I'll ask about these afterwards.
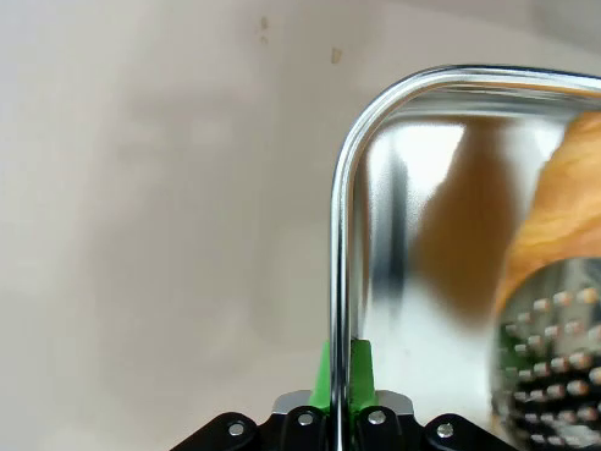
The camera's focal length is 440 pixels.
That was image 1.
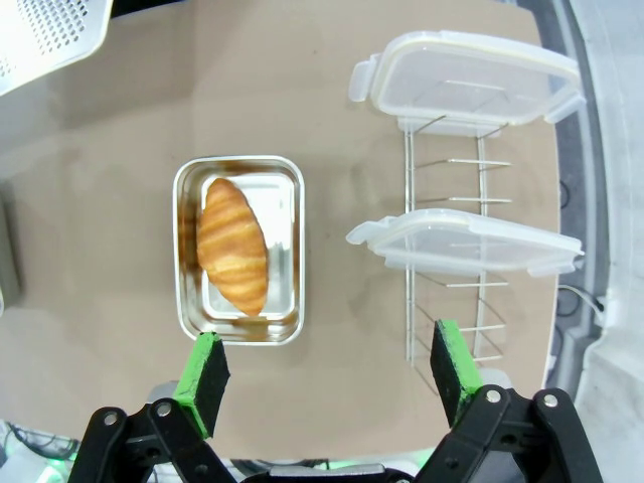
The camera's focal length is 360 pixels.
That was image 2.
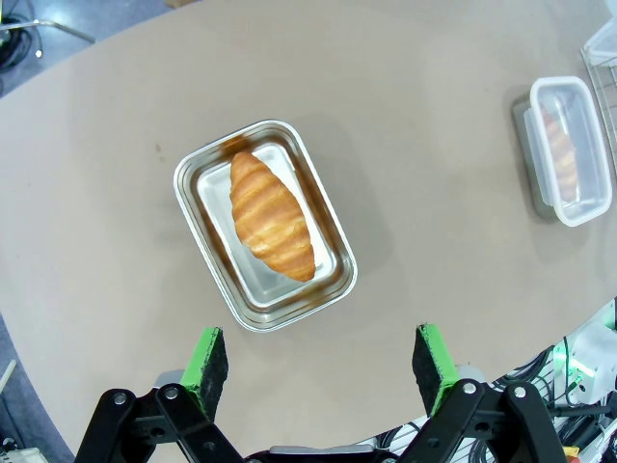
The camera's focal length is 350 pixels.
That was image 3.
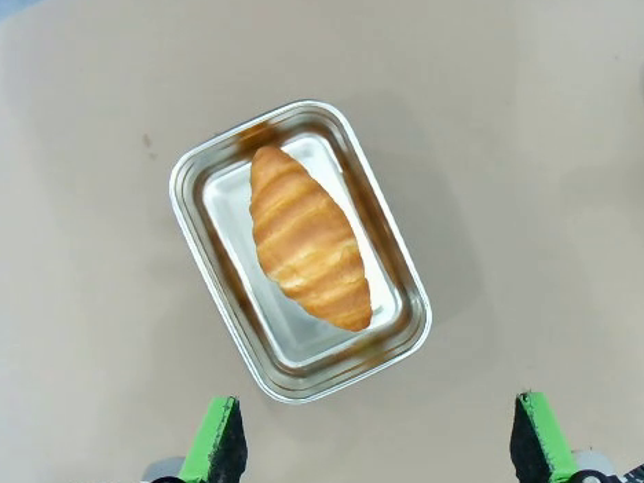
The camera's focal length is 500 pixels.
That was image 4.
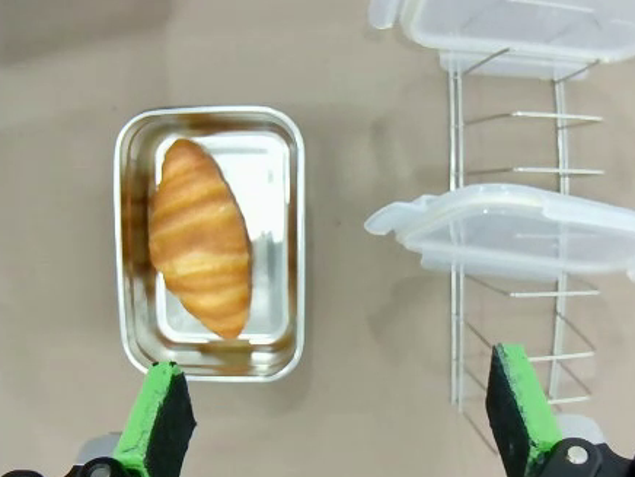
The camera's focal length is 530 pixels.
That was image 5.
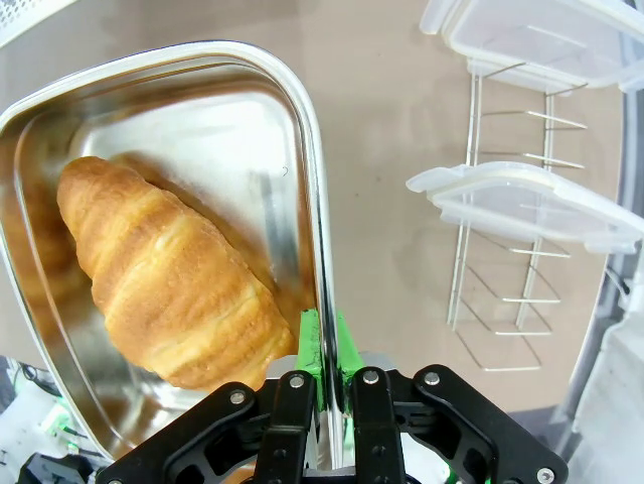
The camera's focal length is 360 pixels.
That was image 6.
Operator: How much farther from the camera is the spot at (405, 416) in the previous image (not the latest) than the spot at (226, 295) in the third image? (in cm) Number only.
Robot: 5.8
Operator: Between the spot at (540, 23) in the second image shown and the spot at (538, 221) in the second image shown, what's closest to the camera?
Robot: spot at (538, 221) in the second image shown
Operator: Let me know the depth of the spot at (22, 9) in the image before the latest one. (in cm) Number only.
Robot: 37.4
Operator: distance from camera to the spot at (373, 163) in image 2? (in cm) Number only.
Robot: 39.1
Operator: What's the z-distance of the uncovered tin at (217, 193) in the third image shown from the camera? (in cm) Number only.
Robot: 36.3
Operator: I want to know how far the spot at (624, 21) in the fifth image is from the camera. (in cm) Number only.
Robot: 29.2
